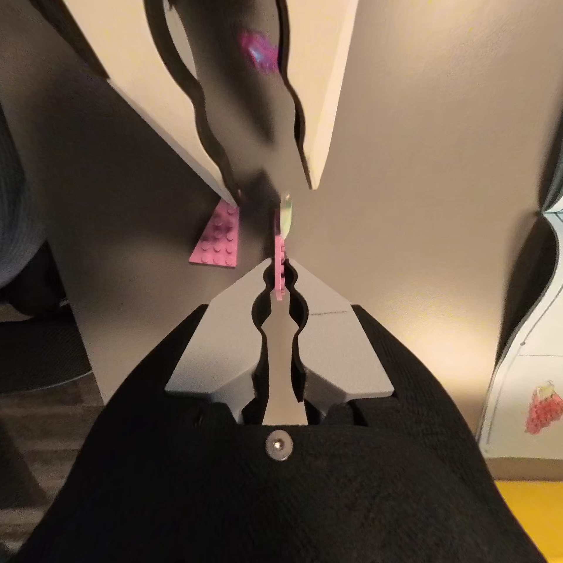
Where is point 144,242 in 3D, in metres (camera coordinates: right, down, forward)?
(-0.092, -0.026, 0.159)

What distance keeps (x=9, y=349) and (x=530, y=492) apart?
52.3 centimetres

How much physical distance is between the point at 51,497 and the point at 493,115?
2170 millimetres

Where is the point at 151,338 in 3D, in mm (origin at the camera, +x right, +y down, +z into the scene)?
(-99, 43, 179)

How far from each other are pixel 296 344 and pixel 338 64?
0.093 meters

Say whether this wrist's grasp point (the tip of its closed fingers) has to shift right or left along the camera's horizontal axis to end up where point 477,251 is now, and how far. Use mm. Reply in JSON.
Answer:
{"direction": "right", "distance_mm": 122}

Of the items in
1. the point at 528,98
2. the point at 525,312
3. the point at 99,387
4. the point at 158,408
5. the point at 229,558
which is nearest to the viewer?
the point at 229,558

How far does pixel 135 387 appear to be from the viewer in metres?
0.066

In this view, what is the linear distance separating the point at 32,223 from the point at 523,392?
441mm

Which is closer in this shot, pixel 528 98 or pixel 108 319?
pixel 528 98

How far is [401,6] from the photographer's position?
0.116 meters

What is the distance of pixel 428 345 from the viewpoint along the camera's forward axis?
0.168 m

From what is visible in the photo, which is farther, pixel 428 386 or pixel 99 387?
pixel 99 387

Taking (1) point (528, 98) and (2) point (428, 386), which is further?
(1) point (528, 98)

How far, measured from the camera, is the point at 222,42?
4.91 inches

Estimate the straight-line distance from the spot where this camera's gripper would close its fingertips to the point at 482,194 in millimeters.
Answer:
124

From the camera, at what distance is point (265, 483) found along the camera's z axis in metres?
0.045

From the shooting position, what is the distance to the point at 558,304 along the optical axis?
139mm

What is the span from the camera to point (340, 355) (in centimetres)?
7.5

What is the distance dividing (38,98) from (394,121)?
0.204 m

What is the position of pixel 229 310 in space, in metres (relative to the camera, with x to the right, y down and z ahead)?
(-0.021, 0.011, 0.094)

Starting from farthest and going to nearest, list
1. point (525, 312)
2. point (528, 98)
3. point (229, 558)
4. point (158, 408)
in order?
1. point (525, 312)
2. point (528, 98)
3. point (158, 408)
4. point (229, 558)

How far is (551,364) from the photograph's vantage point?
0.163 metres

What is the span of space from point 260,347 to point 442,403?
5.2 centimetres

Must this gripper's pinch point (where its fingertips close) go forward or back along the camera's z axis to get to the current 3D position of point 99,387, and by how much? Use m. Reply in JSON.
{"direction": "forward", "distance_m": 0.042}

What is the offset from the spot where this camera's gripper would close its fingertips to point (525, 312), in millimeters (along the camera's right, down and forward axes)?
(162, 34, 3)

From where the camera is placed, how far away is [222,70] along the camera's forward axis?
5.05 inches
